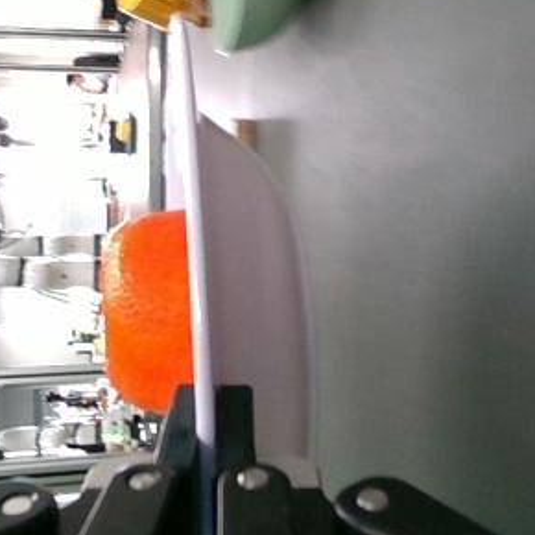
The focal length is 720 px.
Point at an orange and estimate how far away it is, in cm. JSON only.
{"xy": [144, 310], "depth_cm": 19.8}
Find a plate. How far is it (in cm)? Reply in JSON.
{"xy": [253, 277], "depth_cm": 17.2}
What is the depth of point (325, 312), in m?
0.476
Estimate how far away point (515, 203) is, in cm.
26.3
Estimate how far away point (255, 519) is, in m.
0.108
